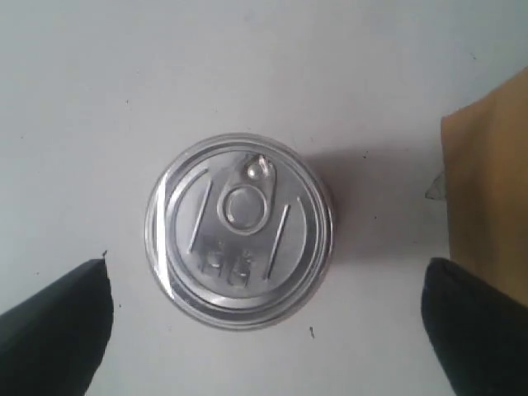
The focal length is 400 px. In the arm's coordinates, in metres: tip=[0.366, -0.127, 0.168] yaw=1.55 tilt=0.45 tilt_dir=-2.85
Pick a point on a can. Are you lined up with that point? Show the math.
Can: at (240, 232)
Where the gripper would land: (280, 270)
Error right in the image ≈ -0.015 m
Error up in the image ≈ 0.014 m
Image right, in the arm's axes = (cos(yaw), sin(yaw)) = (cos(1.55), sin(1.55)) = (0.021, 1.000)
Image up, in the arm's axes = (-sin(yaw), cos(yaw)) = (-1.000, 0.021)
Move = error right × image right + error up × image up = -0.015 × (0.021, 1.000) + 0.014 × (-1.000, 0.021) = (-0.014, -0.015) m
Goal = tip + move = (0.366, -0.127) + (-0.014, -0.015) = (0.352, -0.142) m
Length of the move = √((-0.014)² + (-0.015)²) = 0.021 m
Lined up (within 0.02 m)? 0.021 ≥ 0.02, so no
